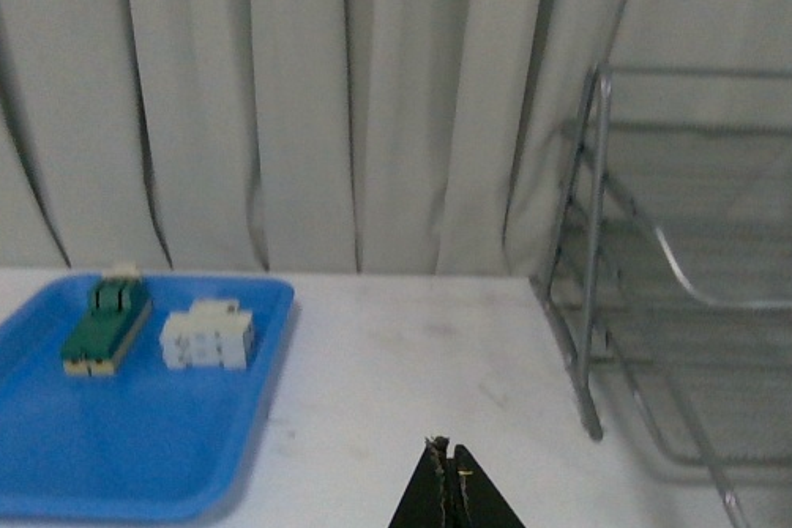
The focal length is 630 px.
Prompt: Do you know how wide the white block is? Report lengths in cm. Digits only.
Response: 8.2

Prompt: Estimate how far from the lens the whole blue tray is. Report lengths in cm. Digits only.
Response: 50.2

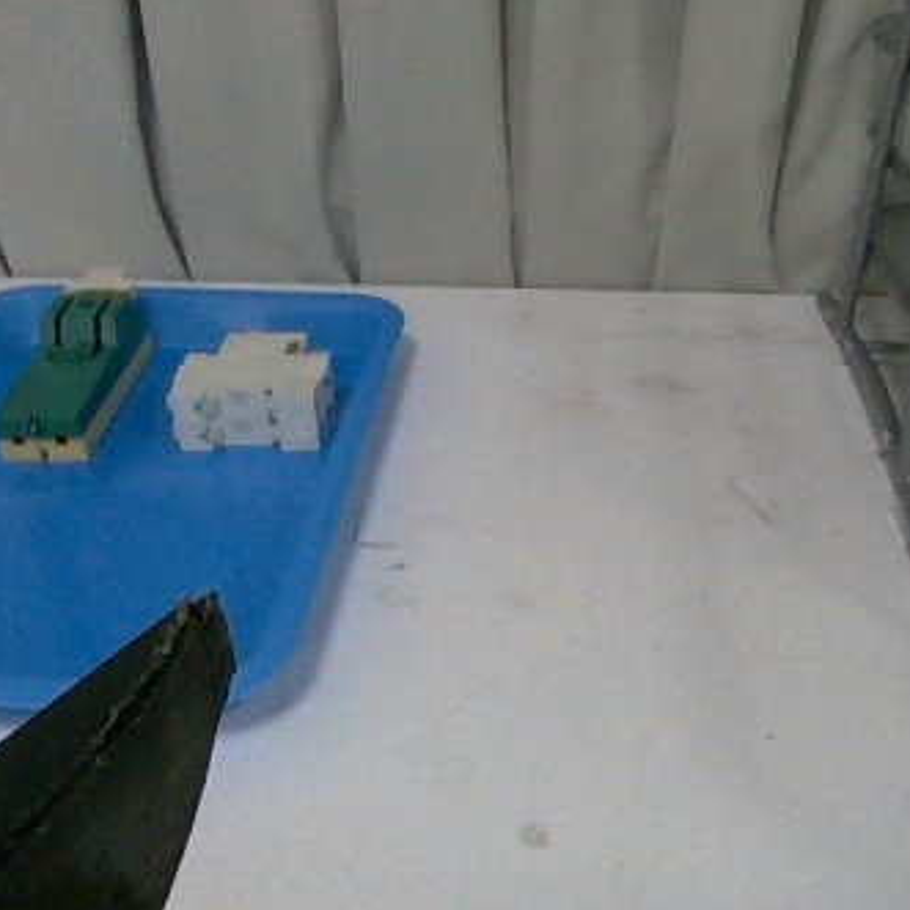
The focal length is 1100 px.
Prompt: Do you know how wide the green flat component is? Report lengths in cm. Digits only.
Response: 5.7

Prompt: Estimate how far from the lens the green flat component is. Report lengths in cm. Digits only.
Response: 58.9

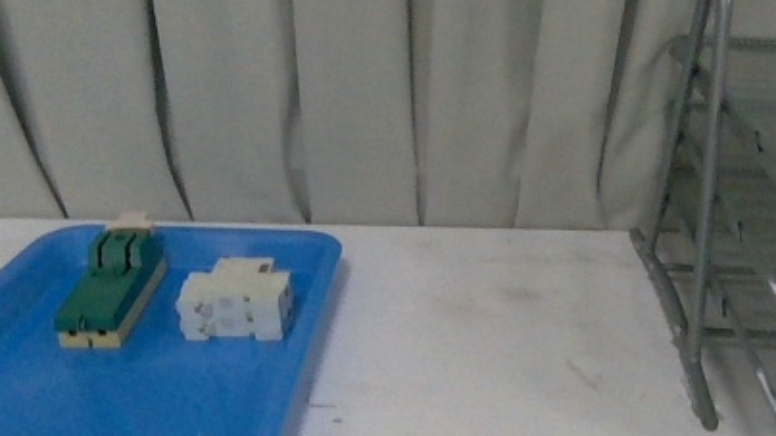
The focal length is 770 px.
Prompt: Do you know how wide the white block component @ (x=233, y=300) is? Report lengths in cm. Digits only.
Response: 8.3

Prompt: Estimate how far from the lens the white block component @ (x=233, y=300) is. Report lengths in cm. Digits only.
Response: 56.7

